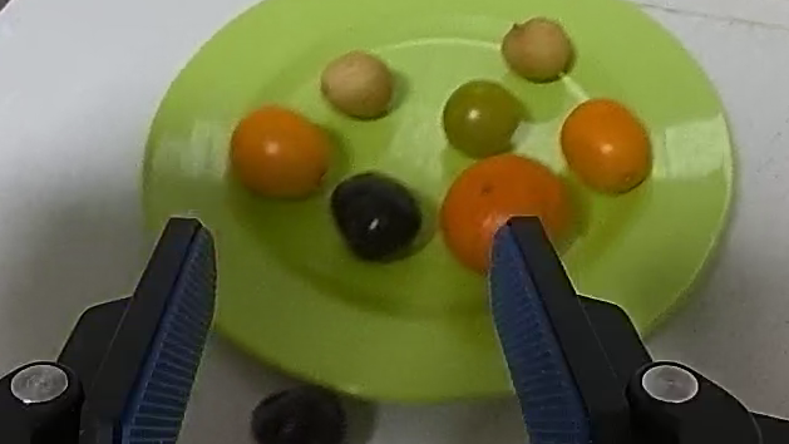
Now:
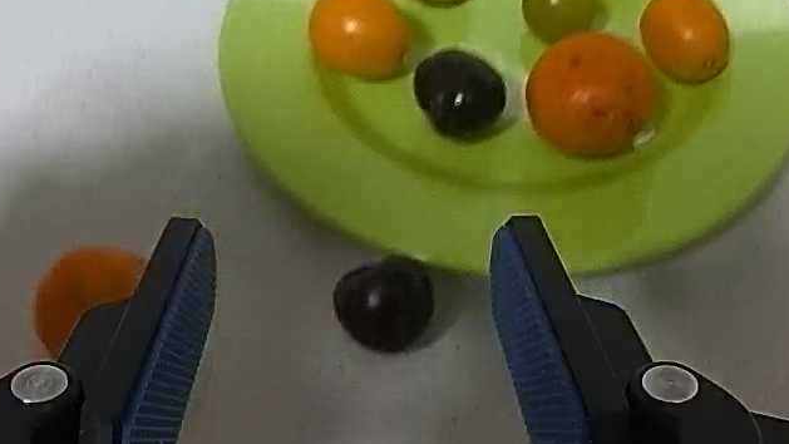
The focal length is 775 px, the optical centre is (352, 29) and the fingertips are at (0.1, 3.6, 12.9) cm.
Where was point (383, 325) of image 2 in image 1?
out of view
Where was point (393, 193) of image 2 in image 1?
[312, 313]
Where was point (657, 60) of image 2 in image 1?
[578, 173]
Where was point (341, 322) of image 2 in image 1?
out of view
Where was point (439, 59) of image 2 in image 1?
[355, 184]
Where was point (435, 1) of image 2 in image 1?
[358, 115]
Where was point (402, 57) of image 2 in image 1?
[321, 176]
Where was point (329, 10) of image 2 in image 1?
[250, 131]
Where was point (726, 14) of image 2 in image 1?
[648, 124]
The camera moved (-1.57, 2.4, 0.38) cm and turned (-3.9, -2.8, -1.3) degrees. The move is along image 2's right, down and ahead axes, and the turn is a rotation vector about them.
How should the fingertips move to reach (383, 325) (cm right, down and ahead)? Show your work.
In image 1: out of view, so can't triangulate
Depth by eye ≈ 19.4 cm
Right of the camera ≈ 0.8 cm
Down from the camera ≈ 7.8 cm
Offset = (right, down, depth) − fingertips = (0.8, 7.8, 19.4) − (0.1, 3.6, 12.9) = (0.7, 4.2, 6.5) cm
If I closed now, would that point be between the fingertips? no
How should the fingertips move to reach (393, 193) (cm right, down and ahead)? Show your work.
In image 1: (312, 313)
Lens distortion: too large to triangulate
Depth by eye ≈ 23.1 cm
Right of the camera = (x − centre x) × depth ÷ focal length = (393 − 352) × 23.1 ÷ 775 = 1.2 cm
Down from the camera = (y − centre y) × depth ÷ focal length = (193 − 29) × 23.1 ÷ 775 = 4.9 cm
Offset = (right, down, depth) − fingertips = (1.2, 4.9, 23.1) − (0.1, 3.6, 12.9) = (1.1, 1.3, 10.2) cm
If I closed now, would that point be between the fingertips? no
